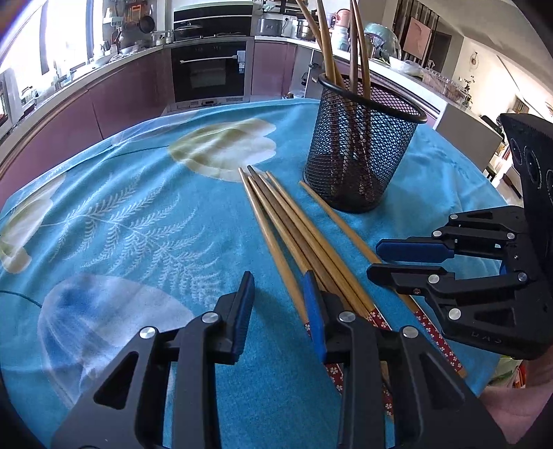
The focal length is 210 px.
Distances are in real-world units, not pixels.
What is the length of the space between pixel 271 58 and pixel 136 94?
53.72 inches

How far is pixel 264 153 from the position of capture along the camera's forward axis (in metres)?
0.217

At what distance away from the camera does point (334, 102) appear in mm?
125

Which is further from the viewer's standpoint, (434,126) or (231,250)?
(434,126)

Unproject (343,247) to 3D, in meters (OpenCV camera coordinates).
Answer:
(0.049, 0.018, 0.155)

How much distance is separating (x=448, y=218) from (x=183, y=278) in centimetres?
26.9

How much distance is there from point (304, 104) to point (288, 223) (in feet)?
0.794

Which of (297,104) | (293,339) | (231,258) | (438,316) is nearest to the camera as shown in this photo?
(438,316)

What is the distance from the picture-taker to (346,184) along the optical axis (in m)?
0.162

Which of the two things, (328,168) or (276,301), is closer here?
(276,301)

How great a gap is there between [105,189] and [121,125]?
47.65 inches

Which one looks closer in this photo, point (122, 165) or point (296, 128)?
point (122, 165)

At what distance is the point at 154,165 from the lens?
189 mm

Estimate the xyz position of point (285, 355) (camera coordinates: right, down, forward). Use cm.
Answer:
(0.4, 7.5, 10.4)

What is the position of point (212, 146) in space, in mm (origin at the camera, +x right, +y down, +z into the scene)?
(-73, -84, 216)

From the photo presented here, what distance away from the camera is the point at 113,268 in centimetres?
11.8

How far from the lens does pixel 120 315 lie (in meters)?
0.100

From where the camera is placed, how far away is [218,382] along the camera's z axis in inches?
3.49

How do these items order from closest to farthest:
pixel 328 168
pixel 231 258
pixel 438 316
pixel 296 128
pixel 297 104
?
pixel 438 316 → pixel 231 258 → pixel 328 168 → pixel 296 128 → pixel 297 104

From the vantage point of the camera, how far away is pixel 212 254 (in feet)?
0.457

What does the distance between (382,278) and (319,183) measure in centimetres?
9.4

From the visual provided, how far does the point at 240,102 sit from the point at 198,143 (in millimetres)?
2233

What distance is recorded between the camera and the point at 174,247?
13.8 cm
